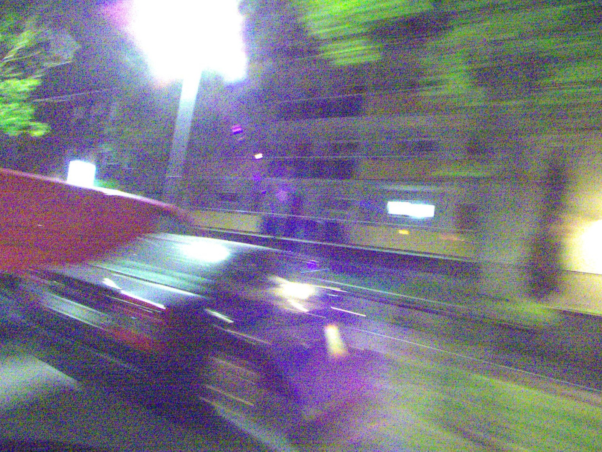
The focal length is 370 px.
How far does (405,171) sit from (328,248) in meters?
5.02

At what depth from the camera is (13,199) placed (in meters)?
4.09

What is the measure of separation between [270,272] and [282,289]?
269 millimetres

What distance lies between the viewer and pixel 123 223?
512 centimetres

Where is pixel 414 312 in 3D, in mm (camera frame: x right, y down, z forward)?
(2766, 2042, 9169)

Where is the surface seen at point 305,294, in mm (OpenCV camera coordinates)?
(45, 743, 4171)

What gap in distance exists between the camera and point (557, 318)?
7.90 metres

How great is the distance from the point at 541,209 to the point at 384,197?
6.87 m

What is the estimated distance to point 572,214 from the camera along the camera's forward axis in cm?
1063

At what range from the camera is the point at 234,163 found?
64.8 feet

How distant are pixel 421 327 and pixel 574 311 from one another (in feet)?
12.7

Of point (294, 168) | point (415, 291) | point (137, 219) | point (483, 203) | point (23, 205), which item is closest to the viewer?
point (483, 203)

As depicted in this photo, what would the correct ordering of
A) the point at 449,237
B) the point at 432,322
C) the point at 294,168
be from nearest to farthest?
1. the point at 432,322
2. the point at 449,237
3. the point at 294,168

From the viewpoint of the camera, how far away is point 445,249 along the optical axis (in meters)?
14.5

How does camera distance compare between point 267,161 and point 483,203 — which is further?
point 267,161

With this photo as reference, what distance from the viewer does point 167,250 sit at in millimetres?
3367

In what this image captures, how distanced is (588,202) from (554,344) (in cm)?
604

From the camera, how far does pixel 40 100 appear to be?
8475 mm

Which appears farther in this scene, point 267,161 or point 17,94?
point 267,161

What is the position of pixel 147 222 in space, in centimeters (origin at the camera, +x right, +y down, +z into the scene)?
(-228, -6, 542)

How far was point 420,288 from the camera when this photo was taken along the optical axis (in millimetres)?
10954

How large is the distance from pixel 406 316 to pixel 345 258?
8794 millimetres

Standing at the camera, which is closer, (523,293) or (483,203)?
(483,203)
